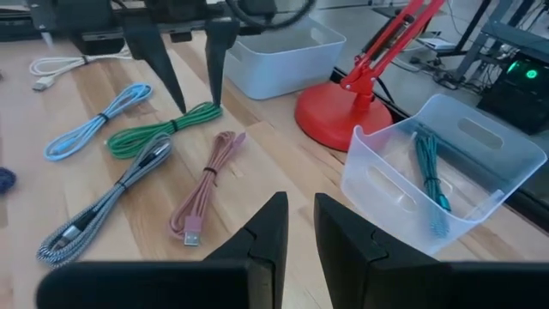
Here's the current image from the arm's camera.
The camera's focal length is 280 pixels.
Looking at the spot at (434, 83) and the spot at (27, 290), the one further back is the spot at (434, 83).
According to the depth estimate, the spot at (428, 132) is 0.40m from the camera.
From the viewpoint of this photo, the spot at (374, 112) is 0.43m away.
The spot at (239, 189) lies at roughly 0.32m from the camera.
